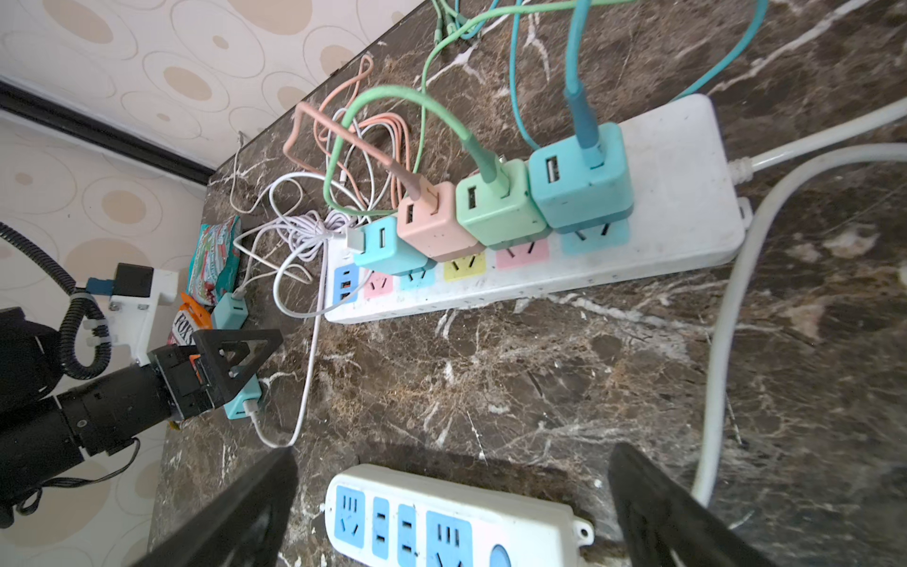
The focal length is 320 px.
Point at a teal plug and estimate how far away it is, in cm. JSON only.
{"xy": [389, 256], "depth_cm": 19.8}
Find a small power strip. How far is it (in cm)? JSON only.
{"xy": [398, 518], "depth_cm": 21.1}
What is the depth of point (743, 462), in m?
0.15
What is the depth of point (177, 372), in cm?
28.8
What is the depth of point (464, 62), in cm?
29.5
